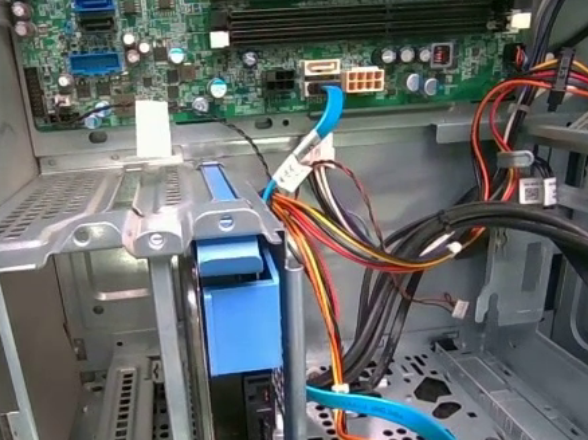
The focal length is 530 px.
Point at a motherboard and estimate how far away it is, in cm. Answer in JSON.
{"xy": [232, 35], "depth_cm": 24.9}
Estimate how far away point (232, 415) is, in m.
0.167
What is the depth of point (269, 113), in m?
0.270
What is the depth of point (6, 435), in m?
0.140
